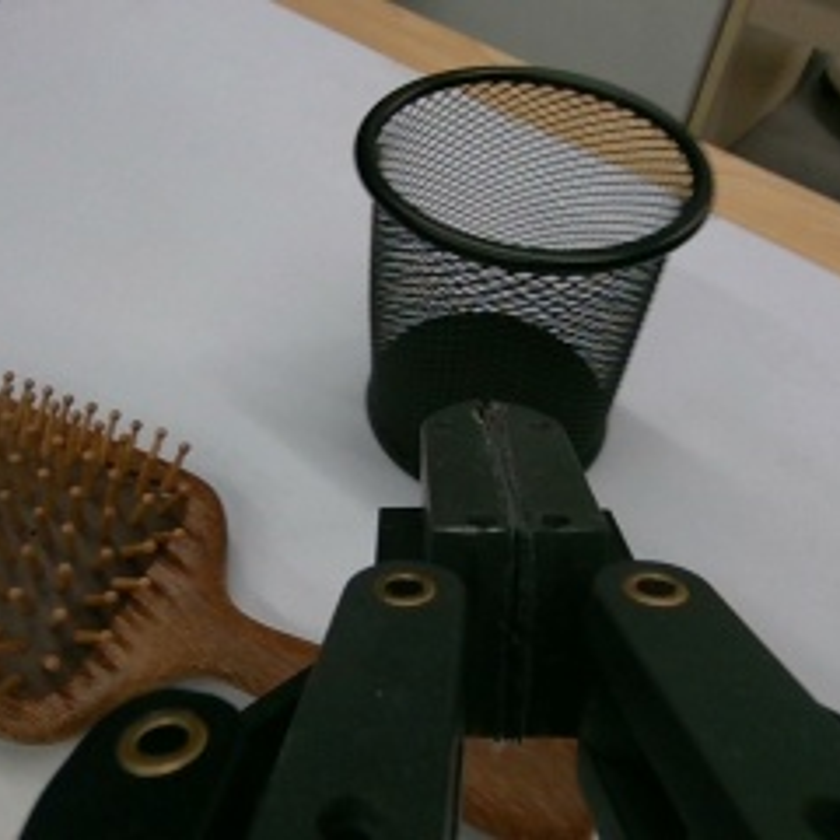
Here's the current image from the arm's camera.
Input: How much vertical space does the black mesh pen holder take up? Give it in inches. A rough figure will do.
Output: 4
